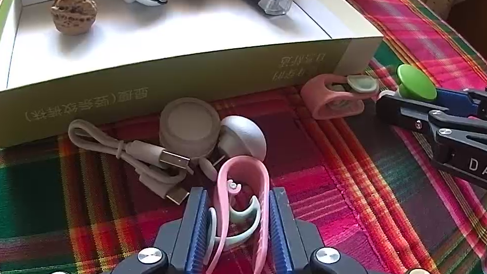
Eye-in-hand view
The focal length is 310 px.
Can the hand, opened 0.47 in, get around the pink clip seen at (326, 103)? No.
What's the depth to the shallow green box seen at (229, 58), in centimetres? 14.3 cm.
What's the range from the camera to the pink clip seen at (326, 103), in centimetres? 16.2 cm.
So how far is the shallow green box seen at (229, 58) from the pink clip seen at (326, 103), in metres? 0.059 m.
